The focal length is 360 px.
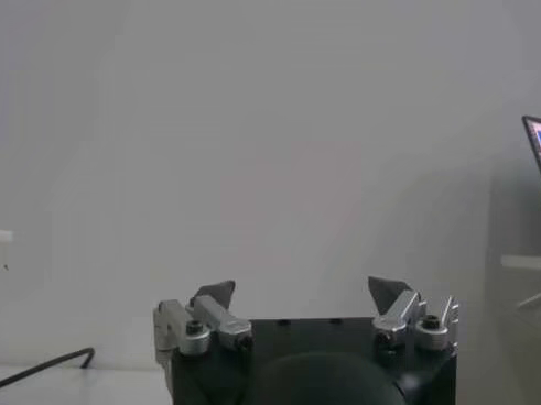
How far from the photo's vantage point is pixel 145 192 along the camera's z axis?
0.54 metres

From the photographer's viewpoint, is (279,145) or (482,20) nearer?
(279,145)

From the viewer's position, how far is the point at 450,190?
608 millimetres

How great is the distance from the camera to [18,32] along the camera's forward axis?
53.1 cm

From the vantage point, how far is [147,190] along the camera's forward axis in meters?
0.54

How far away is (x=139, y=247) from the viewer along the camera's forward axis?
0.54 metres

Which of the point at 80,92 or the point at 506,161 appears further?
the point at 506,161

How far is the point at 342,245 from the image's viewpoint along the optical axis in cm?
57.6

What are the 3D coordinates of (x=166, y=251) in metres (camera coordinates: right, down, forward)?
(-0.151, 0.072, 0.541)

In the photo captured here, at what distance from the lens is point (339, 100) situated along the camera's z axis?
0.59 m

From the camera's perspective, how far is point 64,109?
1.754 ft

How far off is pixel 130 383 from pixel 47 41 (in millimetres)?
486

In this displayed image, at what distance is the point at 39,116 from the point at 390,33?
0.56 m

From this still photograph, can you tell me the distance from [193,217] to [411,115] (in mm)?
398

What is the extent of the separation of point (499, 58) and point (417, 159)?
256 mm

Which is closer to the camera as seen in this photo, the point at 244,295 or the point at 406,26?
the point at 244,295

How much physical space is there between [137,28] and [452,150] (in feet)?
1.78

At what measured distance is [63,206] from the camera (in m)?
0.53

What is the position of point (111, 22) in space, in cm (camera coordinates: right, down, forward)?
(-23.2, -26.4, 54.8)

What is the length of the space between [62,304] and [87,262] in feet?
0.22

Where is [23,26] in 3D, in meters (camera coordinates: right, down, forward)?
(-0.346, -0.246, 0.532)
